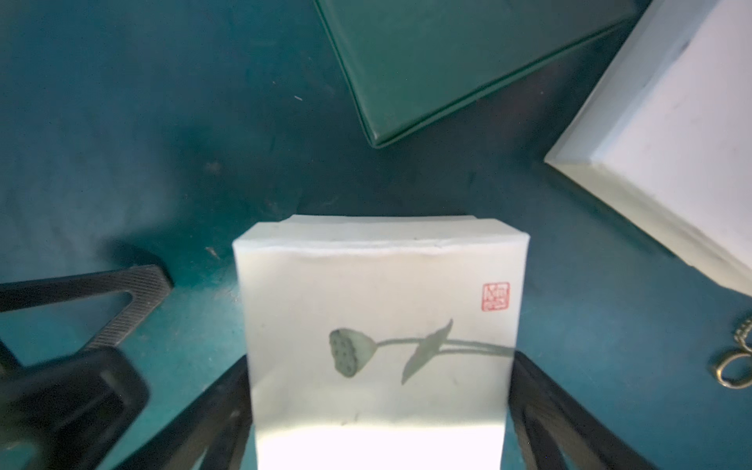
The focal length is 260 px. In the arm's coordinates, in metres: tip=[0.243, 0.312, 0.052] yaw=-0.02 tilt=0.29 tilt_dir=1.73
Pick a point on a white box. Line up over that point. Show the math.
White box: pixel (378, 334)
Where the gripper would land: (376, 377)
Gap right in the image ~ 0.002 m
Gap up in the image ~ 0.022 m
Image right, in the arm's axes = (cos(yaw), sin(yaw)) = (cos(-0.02), sin(-0.02)) = (1.000, -0.020)
Image up, in the arm's axes = (-sin(yaw), cos(yaw)) = (0.020, 1.000)
Move = gap right * image right + gap up * image up = 0.002 * (1.000, -0.020) + 0.022 * (0.020, 1.000) = (0.002, 0.022) m
Target = tip + move = (0.243, 0.312) + (0.002, 0.022) = (0.245, 0.334) m
Length of the move = sqrt(0.002**2 + 0.022**2) = 0.022 m
Lined up already (within 0.02 m)? 0.022 >= 0.02, so no
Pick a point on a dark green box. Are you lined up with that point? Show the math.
Dark green box: pixel (447, 60)
Where the gripper would land: (376, 377)
Gap right in the image ~ 0.021 m
Gap up in the image ~ 0.099 m
Image right, in the arm's axes = (cos(yaw), sin(yaw)) = (cos(-0.02), sin(-0.02)) = (1.000, -0.020)
Image up, in the arm's axes = (-sin(yaw), cos(yaw)) = (0.020, 1.000)
Move = gap right * image right + gap up * image up = 0.021 * (1.000, -0.020) + 0.099 * (0.020, 1.000) = (0.023, 0.099) m
Target = tip + move = (0.243, 0.312) + (0.023, 0.099) = (0.266, 0.411) m
Length of the move = sqrt(0.023**2 + 0.099**2) = 0.102 m
Lined up (within 0.02 m)? 0.102 >= 0.02, so no
